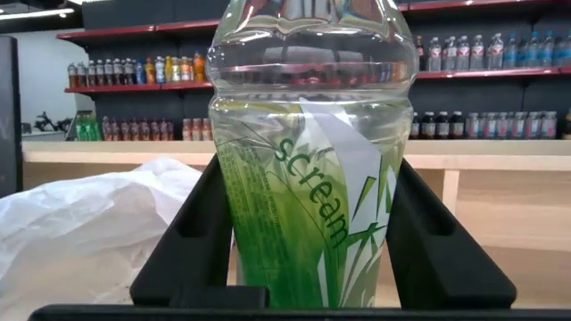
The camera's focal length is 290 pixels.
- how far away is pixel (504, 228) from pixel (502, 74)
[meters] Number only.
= 1.55
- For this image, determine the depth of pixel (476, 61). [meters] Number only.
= 1.67
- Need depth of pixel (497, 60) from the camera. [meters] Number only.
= 1.64
